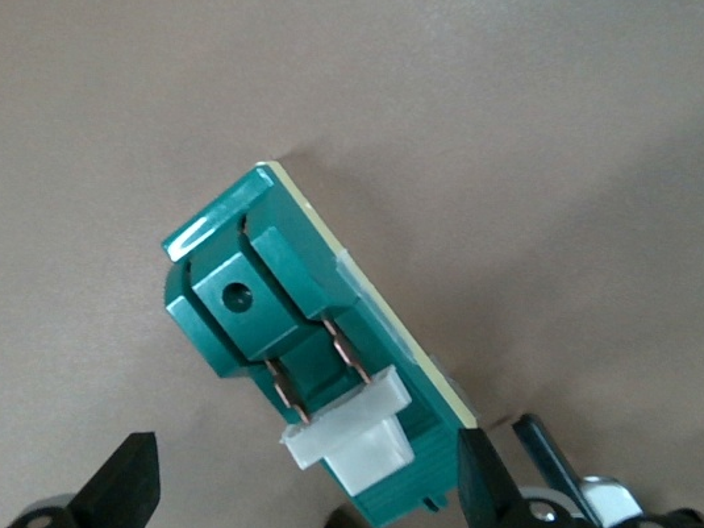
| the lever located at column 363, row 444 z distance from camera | 14.3 cm |
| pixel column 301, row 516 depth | 20.2 cm |
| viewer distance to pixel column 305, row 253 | 13.9 cm |
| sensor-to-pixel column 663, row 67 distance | 15.4 cm |
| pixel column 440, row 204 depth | 17.1 cm |
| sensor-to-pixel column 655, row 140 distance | 15.9 cm |
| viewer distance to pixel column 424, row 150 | 16.8 cm |
